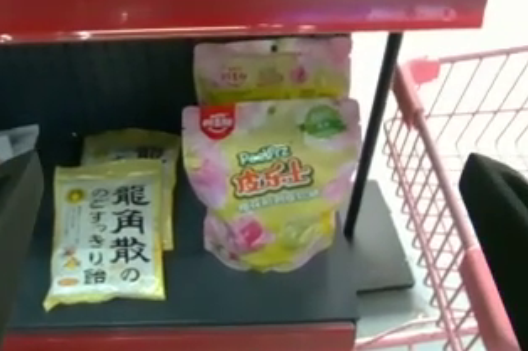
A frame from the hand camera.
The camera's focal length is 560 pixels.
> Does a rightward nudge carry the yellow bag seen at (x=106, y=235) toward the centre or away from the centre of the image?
toward the centre
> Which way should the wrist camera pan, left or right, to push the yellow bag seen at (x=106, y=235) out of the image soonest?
right
